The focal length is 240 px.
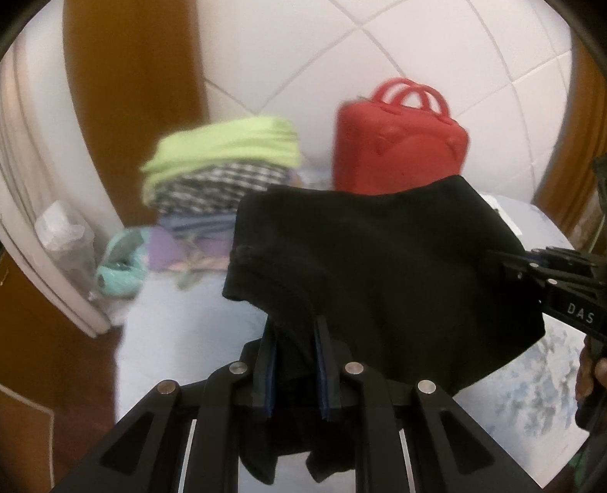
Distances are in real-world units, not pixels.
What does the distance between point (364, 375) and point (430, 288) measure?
0.102 meters

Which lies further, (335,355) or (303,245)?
(303,245)

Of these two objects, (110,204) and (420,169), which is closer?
(420,169)

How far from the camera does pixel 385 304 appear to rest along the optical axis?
0.137 meters

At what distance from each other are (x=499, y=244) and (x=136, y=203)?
0.940 m

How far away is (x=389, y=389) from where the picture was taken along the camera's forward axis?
0.062m

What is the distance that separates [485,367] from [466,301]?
0.054 meters

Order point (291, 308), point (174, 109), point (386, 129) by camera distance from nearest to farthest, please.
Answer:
point (291, 308)
point (386, 129)
point (174, 109)

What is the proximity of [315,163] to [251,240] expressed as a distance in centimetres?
70.0

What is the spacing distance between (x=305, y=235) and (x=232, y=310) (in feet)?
0.837

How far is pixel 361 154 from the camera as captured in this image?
1.352 ft

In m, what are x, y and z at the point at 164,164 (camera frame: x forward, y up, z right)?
(0.300, 0.126, -0.208)

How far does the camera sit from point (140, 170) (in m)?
0.606

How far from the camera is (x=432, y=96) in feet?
1.351

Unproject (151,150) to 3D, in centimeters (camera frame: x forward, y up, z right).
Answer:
(57.1, 29.6, -45.2)

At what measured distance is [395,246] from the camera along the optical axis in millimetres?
158

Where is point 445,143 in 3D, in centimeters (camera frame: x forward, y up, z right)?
(39.7, 21.7, 29.2)

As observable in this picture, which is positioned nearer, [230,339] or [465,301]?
[465,301]

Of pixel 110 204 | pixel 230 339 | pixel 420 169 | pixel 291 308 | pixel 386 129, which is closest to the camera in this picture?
pixel 291 308

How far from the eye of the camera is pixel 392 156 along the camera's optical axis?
1.337ft

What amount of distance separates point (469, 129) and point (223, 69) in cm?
85.2

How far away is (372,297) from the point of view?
0.138 m

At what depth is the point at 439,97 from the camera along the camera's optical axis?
36.3 cm
